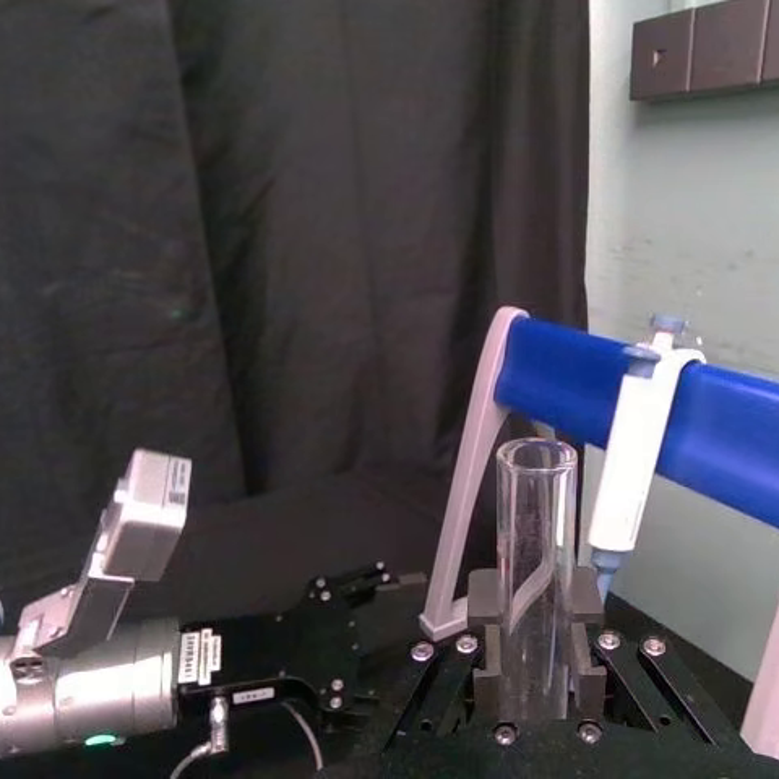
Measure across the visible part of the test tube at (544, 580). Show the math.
True size ≈ 1.6 cm
Edges: (500, 580), (570, 580)
Size in pixels = 570 − 500 = 70 px
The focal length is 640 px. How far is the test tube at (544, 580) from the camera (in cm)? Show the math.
Distance = focal length × true size ÷ size in pixels = 640 × 1.6 ÷ 70 = 14.6 cm
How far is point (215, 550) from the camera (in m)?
0.666
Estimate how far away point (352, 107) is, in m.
0.714
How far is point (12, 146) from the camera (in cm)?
55.6
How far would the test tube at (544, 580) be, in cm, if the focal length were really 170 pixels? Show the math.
Distance = focal length × true size ÷ size in pixels = 170 × 1.6 ÷ 70 = 3.9 cm
